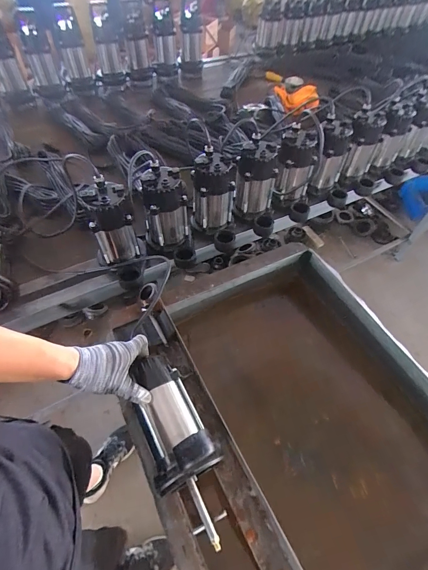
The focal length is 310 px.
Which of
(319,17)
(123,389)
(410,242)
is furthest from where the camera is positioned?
(410,242)

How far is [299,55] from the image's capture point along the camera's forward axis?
1.432 m

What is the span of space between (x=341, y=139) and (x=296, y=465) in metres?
0.811

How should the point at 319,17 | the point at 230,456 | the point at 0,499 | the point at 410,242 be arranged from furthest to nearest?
1. the point at 410,242
2. the point at 319,17
3. the point at 230,456
4. the point at 0,499

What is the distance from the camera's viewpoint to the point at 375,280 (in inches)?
65.43

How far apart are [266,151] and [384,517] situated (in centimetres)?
83.0

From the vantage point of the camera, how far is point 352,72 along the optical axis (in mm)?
1312

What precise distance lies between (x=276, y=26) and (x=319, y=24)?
22.3 centimetres

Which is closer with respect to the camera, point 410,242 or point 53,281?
point 53,281

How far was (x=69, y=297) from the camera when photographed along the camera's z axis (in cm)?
71.2

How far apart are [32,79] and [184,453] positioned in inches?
64.57

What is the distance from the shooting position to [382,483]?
0.660 m

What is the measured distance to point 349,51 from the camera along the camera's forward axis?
1.409 meters

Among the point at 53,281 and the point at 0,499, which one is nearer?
the point at 0,499

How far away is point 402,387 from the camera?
722 mm

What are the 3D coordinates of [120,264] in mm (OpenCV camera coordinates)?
(-220, -49, 719)

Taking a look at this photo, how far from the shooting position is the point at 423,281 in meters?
1.651

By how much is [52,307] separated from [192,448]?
0.481 meters

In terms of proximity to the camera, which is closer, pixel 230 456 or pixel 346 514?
pixel 230 456

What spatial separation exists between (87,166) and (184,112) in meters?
0.469

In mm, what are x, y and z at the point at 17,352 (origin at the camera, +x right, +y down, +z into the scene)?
(-250, 86, 388)

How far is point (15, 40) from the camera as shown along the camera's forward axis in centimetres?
119.0

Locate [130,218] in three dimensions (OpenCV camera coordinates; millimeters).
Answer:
(-176, -141, 646)
